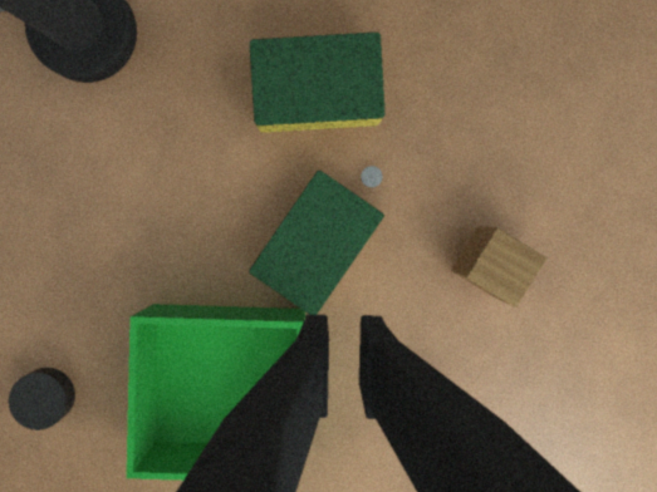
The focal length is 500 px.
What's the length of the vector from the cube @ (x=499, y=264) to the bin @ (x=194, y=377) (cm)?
28.1 centimeters.

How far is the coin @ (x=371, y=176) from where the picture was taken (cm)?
44.2 centimeters.

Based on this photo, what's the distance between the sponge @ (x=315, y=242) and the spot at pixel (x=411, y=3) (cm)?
22.9 centimeters.

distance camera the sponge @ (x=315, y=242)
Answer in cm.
41.9 centimeters.

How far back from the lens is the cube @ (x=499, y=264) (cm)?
40.4 centimeters.

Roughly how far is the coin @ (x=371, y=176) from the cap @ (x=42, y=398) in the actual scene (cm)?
34.6 centimeters.

